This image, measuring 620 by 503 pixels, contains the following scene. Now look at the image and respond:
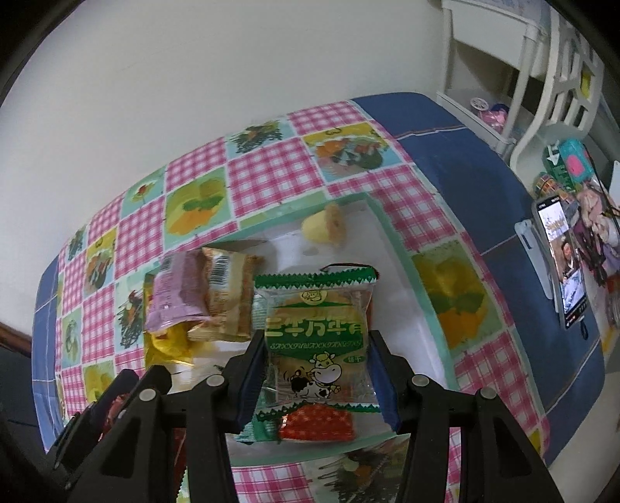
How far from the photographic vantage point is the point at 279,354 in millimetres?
106

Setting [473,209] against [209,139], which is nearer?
[473,209]

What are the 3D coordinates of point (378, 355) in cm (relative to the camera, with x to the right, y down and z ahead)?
(2.7, 3.5, 9.3)

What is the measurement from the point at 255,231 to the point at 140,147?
0.335 metres

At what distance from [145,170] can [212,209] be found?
238 mm

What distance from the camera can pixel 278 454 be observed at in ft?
0.557

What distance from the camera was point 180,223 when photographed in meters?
0.308

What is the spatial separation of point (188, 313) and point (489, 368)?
292 millimetres

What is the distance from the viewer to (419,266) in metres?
0.235

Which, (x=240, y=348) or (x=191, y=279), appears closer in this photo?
(x=191, y=279)

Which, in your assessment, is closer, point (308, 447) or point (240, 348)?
point (308, 447)

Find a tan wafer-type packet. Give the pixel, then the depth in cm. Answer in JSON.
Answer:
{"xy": [229, 294], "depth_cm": 20.9}

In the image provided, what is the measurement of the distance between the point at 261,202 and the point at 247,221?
32 millimetres

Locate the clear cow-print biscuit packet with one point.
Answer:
[318,333]

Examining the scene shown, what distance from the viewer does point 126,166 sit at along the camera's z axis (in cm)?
33.2

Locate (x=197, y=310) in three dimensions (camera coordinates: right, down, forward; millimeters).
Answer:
(-100, 33, 185)

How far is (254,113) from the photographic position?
1.187 ft

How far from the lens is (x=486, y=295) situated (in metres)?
0.209

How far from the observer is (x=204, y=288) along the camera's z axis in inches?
8.14
